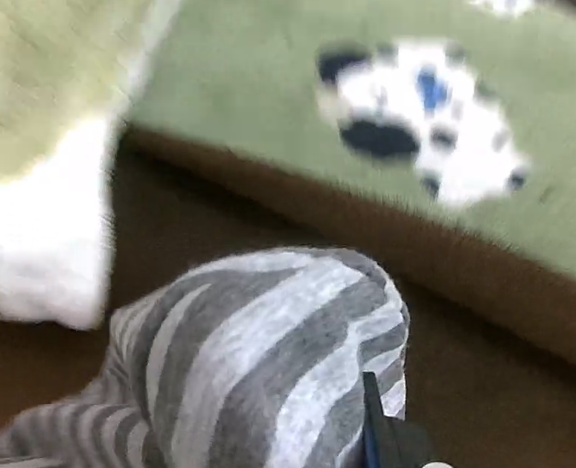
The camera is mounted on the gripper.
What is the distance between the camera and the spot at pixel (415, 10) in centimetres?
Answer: 29.4
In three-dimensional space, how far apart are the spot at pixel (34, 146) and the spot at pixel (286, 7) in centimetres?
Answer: 19.6
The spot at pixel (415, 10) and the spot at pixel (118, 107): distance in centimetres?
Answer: 21.3
